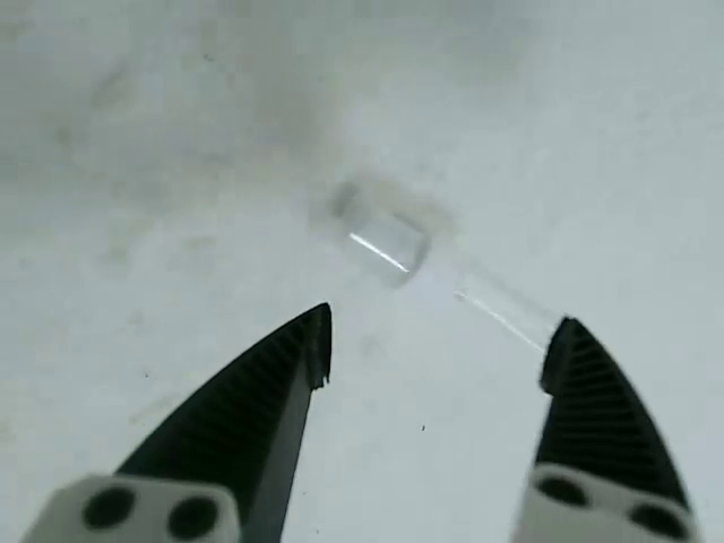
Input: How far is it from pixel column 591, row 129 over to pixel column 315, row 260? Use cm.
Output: 10.4 centimeters
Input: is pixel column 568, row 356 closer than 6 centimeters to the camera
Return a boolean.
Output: False
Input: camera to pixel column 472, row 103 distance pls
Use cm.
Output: 16.1 centimeters
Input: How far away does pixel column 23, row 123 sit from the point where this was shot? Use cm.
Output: 13.3 centimeters
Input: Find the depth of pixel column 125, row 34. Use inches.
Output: 5.1 inches
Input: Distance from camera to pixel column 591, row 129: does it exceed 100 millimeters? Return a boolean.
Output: True
